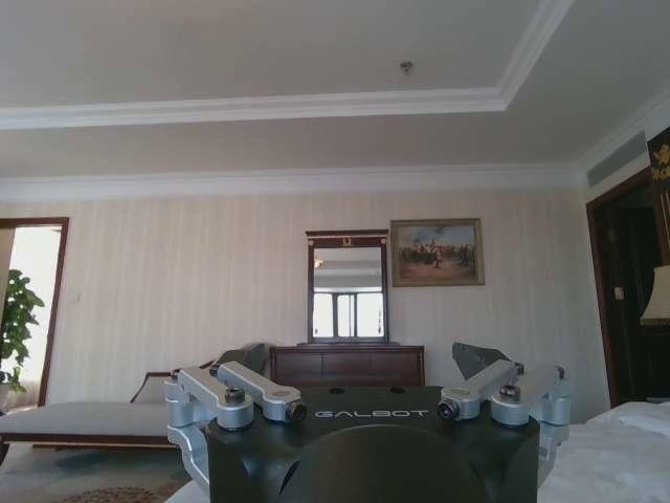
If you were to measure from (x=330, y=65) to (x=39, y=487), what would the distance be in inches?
129.77

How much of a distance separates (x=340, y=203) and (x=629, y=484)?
3222 millimetres

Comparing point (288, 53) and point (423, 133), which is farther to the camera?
point (423, 133)

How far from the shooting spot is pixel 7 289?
4.156 metres

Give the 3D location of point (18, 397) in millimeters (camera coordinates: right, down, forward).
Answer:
(-3198, 1407, 4114)

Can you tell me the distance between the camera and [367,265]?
12.192 ft

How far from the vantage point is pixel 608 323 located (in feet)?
11.151

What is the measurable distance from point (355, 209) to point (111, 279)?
7.825 feet

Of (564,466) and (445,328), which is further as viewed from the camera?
(445,328)

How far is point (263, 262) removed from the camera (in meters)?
3.819

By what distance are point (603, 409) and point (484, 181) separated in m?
2.177

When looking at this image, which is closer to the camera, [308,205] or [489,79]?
[489,79]

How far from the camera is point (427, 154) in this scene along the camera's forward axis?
362.7 cm

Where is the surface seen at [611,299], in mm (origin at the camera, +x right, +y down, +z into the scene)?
(2306, 349, 3432)

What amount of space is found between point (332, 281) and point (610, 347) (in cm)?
237.6

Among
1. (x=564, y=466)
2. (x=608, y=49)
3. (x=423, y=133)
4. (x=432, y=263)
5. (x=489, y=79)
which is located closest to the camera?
(x=564, y=466)

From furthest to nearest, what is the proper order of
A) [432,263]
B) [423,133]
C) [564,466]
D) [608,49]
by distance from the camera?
[432,263], [423,133], [608,49], [564,466]

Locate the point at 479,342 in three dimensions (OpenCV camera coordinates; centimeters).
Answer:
(120.5, 71.2, 346.4)

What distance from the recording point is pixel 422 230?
12.404ft

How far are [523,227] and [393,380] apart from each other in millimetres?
1875

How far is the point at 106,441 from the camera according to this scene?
2.850 metres

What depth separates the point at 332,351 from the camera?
315.3 cm

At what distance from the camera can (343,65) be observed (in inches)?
103.18
